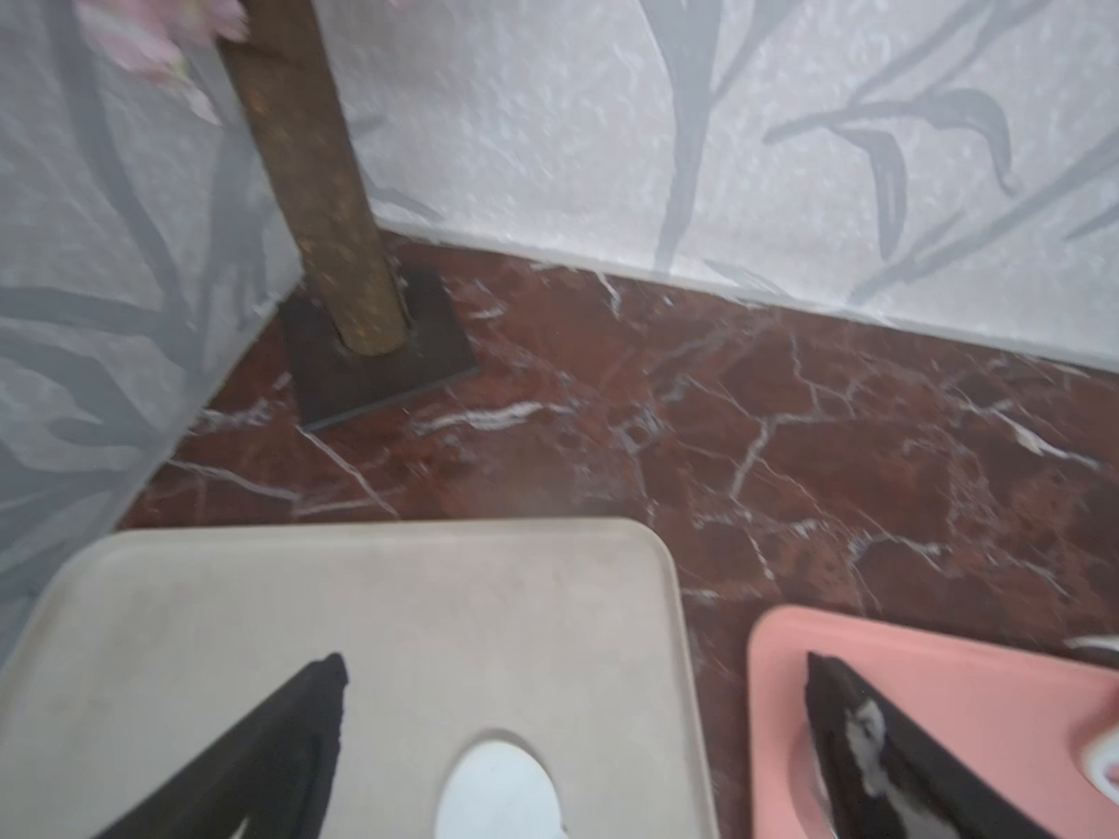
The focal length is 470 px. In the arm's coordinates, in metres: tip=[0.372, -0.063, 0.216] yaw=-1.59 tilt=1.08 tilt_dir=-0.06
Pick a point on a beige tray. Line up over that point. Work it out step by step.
Beige tray: pixel (492, 624)
Where the gripper would land: (542, 740)
Error right in the picture ~ -0.032 m
Error up in the picture ~ 0.056 m
Picture right, in the arm's axes = (cos(yaw), sin(yaw)) = (cos(-1.59), sin(-1.59)) = (-0.019, -1.000)
Picture up, in the arm's axes = (-sin(yaw), cos(yaw)) = (1.000, -0.019)
Move = error right * picture right + error up * picture up = -0.032 * (-0.019, -1.000) + 0.056 * (1.000, -0.019) = (0.057, 0.031) m
Goal = tip + move = (0.372, -0.063) + (0.057, 0.031) = (0.429, -0.032) m
Length of the move = sqrt(0.057**2 + 0.031**2) = 0.065 m
Lined up already (within 0.02 m)? 0.065 >= 0.02, so no
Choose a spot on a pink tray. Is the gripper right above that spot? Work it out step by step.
Pink tray: pixel (1015, 709)
Where the gripper would land: (542, 740)
Error right in the picture ~ 0.288 m
Error up in the picture ~ 0.015 m
Picture right, in the arm's axes = (cos(yaw), sin(yaw)) = (cos(-1.59), sin(-1.59)) = (-0.019, -1.000)
Picture up, in the arm's axes = (-sin(yaw), cos(yaw)) = (1.000, -0.019)
Move = error right * picture right + error up * picture up = 0.288 * (-0.019, -1.000) + 0.015 * (1.000, -0.019) = (0.010, -0.288) m
Goal = tip + move = (0.372, -0.063) + (0.010, -0.288) = (0.382, -0.351) m
Length of the move = sqrt(0.010**2 + (-0.288)**2) = 0.288 m
Lined up (within 0.02 m)? 0.288 >= 0.02, so no
